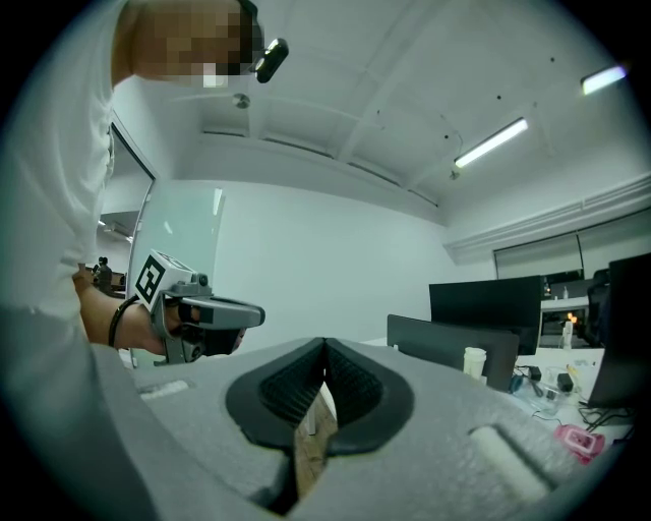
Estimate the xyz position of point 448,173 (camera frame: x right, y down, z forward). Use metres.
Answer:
(2.574, -1.805, 2.476)

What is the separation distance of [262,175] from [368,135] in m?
1.844

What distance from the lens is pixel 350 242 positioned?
212.0 centimetres

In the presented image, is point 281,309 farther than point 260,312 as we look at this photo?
Yes

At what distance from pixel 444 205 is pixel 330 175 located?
310.3 cm

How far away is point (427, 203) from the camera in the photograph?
330.0 cm

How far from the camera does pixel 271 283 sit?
5.475 feet

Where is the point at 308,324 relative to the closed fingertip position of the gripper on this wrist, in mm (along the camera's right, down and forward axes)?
(-201, 721, 1613)

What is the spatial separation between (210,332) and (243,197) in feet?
6.611

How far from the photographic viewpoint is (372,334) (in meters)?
1.967

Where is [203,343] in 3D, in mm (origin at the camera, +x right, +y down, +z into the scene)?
(-174, 120, 166)

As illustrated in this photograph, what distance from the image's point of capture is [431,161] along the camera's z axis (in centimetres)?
224.1

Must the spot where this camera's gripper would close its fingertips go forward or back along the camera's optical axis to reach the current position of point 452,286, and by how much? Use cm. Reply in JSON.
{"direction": "forward", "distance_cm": 63.2}

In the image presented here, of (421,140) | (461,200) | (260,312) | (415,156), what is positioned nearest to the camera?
(260,312)

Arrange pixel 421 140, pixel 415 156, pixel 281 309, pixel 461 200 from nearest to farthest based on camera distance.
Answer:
1. pixel 281 309
2. pixel 421 140
3. pixel 415 156
4. pixel 461 200

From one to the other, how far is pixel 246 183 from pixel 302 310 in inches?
70.87

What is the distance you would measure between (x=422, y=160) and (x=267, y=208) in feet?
9.759

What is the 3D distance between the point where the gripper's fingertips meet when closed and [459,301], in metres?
0.981

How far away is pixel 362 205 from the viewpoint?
235.1 centimetres

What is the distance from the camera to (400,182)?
9.785ft

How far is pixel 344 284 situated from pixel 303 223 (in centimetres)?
95.6

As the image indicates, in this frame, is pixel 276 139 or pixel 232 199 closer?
pixel 232 199

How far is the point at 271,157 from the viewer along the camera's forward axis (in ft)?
7.112

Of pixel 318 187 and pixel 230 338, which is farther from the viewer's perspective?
pixel 318 187

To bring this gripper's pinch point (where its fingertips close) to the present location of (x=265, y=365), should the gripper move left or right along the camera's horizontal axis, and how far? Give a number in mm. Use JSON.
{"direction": "left", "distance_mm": 23}

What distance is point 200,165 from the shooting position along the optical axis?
1749 mm

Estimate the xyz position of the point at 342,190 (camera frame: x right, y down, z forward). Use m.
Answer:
(0.272, -1.159, 2.472)
